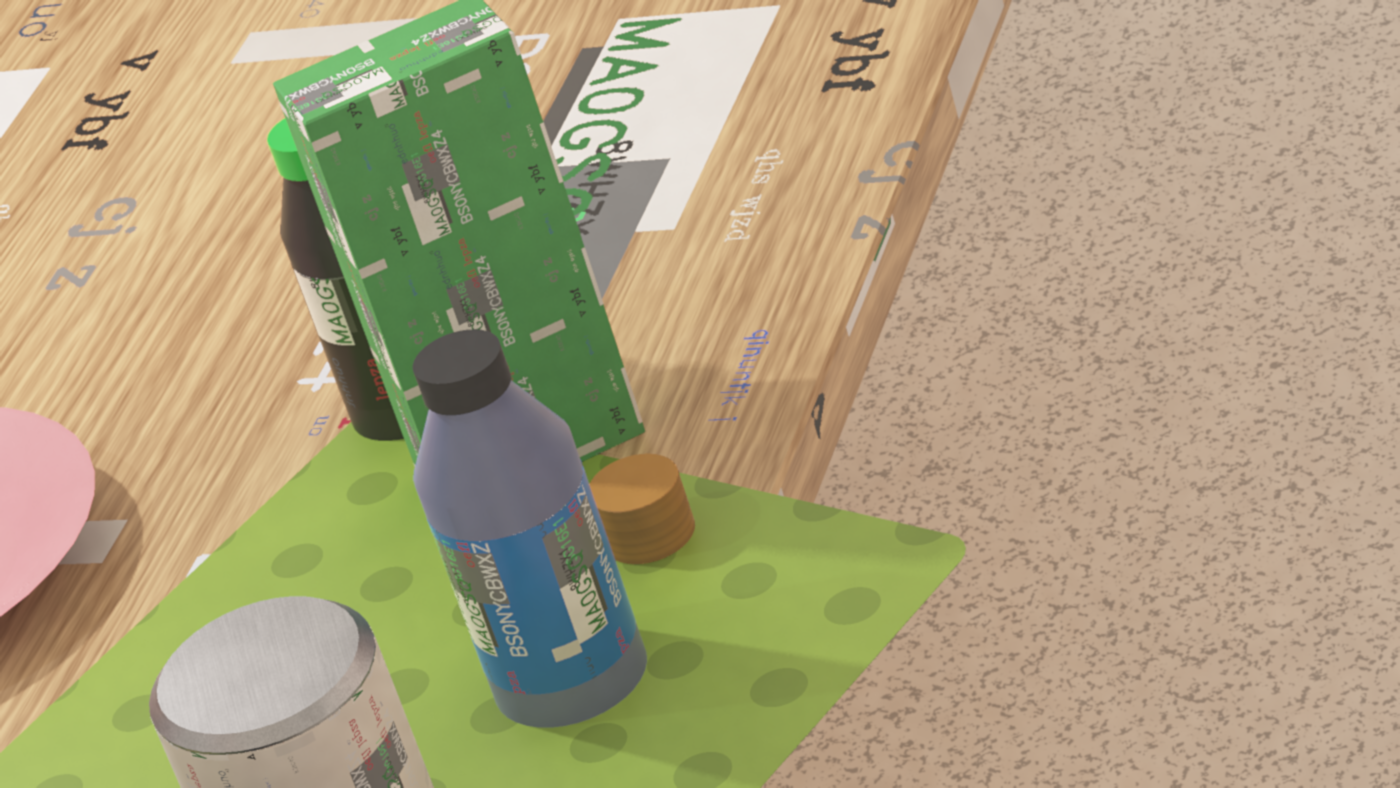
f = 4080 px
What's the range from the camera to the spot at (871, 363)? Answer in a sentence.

The camera depth at the spot at (871, 363) is 8.7 ft.

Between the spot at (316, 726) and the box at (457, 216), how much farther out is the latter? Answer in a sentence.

Relative to the camera, the box at (457, 216) is deeper than the spot at (316, 726) by 0.7 ft.

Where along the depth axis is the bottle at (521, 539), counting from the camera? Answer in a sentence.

Along the camera's viewing axis, the bottle at (521, 539) is 4.4 ft out.

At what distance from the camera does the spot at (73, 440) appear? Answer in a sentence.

The camera depth at the spot at (73, 440) is 5.2 ft.

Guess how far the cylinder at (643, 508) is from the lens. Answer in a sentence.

Along the camera's viewing axis, the cylinder at (643, 508) is 4.7 ft out.

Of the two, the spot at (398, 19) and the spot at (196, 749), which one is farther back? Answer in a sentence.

Given the spot at (398, 19) and the spot at (196, 749), the farther one from the lens is the spot at (398, 19).

